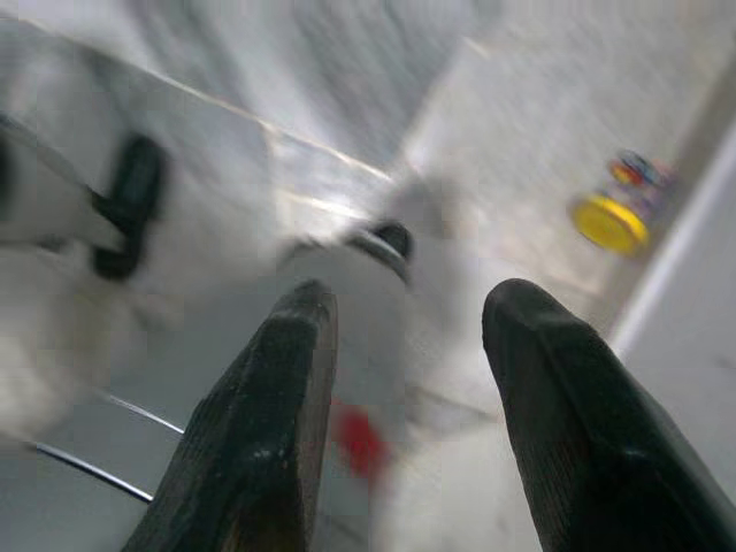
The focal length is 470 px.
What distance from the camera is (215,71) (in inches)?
23.96

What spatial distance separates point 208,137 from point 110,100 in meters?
0.139

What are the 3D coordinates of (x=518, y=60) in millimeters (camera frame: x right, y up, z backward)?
(195, 276, -596)

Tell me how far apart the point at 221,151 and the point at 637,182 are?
1.801 feet

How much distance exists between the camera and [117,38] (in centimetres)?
60.7

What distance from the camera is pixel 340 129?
613 mm

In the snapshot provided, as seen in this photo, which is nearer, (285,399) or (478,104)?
(285,399)

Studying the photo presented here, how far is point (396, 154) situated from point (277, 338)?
0.571 metres

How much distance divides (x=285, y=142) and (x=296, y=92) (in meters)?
0.065

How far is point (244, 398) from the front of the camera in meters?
0.062

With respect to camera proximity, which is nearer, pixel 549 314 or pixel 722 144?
pixel 549 314

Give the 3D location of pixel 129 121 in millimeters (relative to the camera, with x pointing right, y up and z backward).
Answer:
(-318, 205, -620)

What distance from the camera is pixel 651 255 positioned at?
0.556 m

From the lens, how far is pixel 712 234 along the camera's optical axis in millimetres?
495

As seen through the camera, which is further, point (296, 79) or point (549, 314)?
point (296, 79)

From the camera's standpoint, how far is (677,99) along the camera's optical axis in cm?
59.4

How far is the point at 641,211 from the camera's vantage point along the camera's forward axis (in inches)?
23.71

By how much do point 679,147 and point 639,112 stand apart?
0.226 ft

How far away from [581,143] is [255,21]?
0.452 m

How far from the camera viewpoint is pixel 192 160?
624mm

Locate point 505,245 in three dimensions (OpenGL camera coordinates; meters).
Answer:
(0.187, 0.039, -0.626)
